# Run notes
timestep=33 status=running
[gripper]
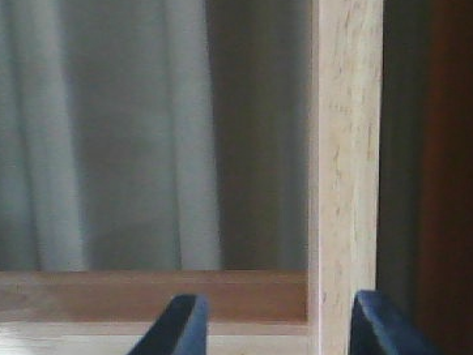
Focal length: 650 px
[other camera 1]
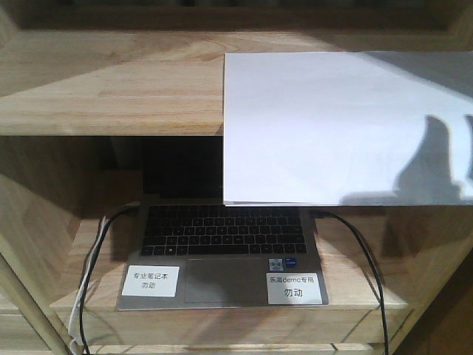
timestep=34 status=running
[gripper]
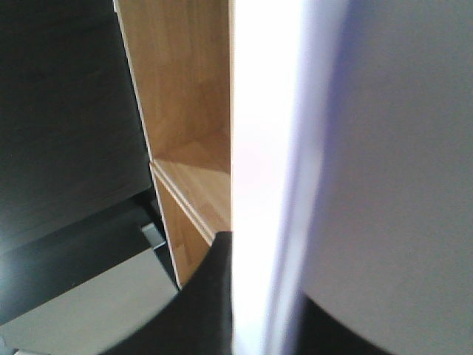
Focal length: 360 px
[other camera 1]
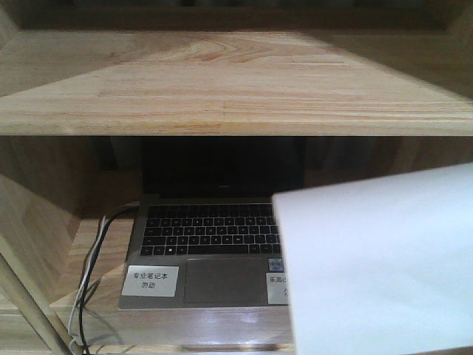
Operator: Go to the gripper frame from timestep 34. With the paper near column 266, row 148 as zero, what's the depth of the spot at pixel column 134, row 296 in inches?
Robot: The spot at pixel column 134, row 296 is 58.9 inches farther back.
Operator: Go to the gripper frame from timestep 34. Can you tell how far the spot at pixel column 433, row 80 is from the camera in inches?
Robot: The spot at pixel column 433, row 80 sits about 5.7 inches away.
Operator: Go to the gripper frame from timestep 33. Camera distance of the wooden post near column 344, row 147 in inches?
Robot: Depth: 6.0 inches.
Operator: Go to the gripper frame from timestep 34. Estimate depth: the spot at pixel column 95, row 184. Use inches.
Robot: Close to 51.8 inches.
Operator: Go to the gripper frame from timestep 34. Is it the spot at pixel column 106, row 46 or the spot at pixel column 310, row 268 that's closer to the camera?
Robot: The spot at pixel column 310, row 268, I think.
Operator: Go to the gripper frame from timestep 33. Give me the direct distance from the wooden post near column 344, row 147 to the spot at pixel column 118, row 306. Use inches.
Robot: approx 13.2 inches
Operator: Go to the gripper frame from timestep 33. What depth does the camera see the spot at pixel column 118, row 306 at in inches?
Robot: 17.9 inches, roughly.
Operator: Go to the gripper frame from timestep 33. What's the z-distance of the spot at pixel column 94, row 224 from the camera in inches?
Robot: 25.5 inches or so.
